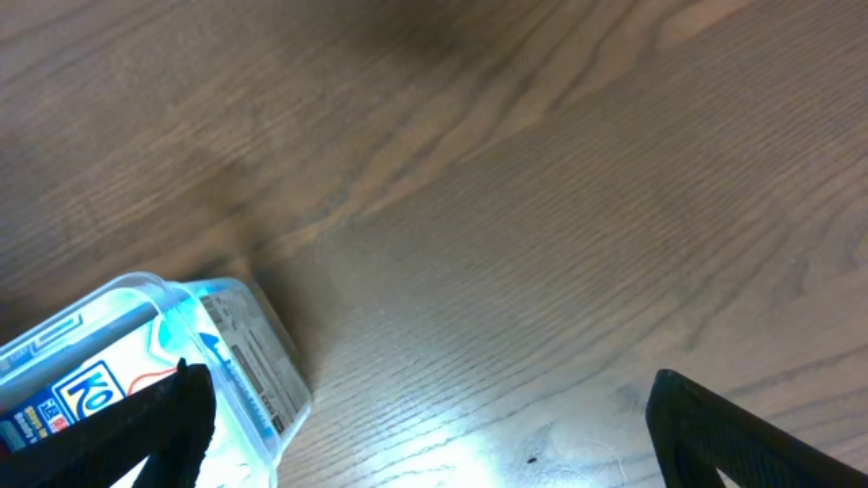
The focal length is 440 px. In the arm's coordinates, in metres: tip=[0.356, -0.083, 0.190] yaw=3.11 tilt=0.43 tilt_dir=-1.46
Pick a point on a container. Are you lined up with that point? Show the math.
Container: at (200, 320)
Going straight down, the gripper lands at: (451, 294)
Error right in the image ≈ -0.136 m
Error up in the image ≈ -0.008 m
Image right, in the arm's axes = (cos(yaw), sin(yaw)) = (cos(3.11), sin(3.11)) = (-1.000, 0.032)
Image up, in the arm's axes = (-sin(yaw), cos(yaw)) = (-0.032, -1.000)
Move = error right × image right + error up × image up = -0.136 × (-1.000, 0.032) + (-0.008) × (-0.032, -1.000) = (0.136, 0.004) m
Target = tip + move = (0.356, -0.083) + (0.136, 0.004) = (0.492, -0.079) m
Length of the move = √(0.136² + 0.004²) = 0.136 m
Lined up (within 0.02 m)? 0.136 ≥ 0.02, so no
